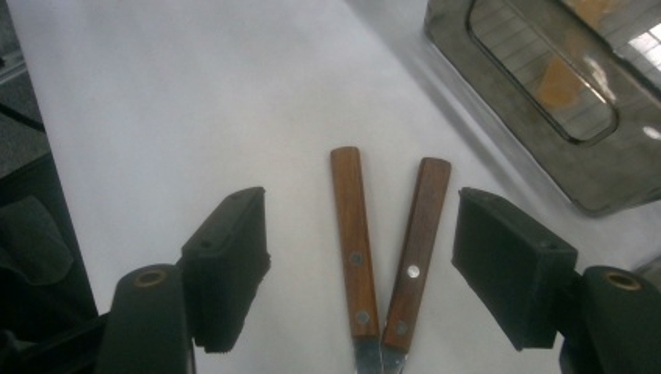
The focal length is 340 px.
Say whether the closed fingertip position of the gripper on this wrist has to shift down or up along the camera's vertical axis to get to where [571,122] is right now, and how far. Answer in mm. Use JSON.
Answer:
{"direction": "up", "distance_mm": 35}

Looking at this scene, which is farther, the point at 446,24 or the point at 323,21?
the point at 323,21

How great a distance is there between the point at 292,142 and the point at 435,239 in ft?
0.320

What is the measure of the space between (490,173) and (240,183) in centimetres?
14.0

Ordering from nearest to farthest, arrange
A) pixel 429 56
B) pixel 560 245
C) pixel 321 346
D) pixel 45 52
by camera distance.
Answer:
pixel 560 245
pixel 321 346
pixel 429 56
pixel 45 52

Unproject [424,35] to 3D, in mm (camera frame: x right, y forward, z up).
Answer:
(60, 215, 97)

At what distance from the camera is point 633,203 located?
14.6 centimetres

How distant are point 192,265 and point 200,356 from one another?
0.429ft

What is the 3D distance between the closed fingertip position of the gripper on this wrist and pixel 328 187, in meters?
0.080

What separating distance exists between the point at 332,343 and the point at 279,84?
0.504 ft

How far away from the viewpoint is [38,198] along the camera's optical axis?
0.946ft

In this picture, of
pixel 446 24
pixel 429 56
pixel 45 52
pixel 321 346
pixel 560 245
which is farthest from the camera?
pixel 45 52

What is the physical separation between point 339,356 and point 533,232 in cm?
12.5

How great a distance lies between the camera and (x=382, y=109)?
0.664ft

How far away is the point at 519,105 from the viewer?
170mm

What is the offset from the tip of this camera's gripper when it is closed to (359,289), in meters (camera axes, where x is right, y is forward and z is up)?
(0.006, 0.054, -0.044)

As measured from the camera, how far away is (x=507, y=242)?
7.6 cm

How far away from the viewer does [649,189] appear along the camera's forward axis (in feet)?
0.436

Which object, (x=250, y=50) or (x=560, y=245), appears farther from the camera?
(x=250, y=50)

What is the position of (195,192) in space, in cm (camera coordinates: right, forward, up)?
(-7.9, 19.8, -0.3)

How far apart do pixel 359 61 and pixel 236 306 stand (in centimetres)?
18.0

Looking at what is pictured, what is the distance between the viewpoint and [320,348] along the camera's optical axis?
0.168 metres

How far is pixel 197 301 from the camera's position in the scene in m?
0.070

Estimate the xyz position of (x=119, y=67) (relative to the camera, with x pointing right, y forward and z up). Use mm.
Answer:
(-144, 230, 82)

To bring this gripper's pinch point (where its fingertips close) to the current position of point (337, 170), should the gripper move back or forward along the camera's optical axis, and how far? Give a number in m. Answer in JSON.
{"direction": "forward", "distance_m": 0.072}

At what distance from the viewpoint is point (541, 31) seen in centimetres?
13.4

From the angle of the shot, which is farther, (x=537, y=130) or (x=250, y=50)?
(x=250, y=50)
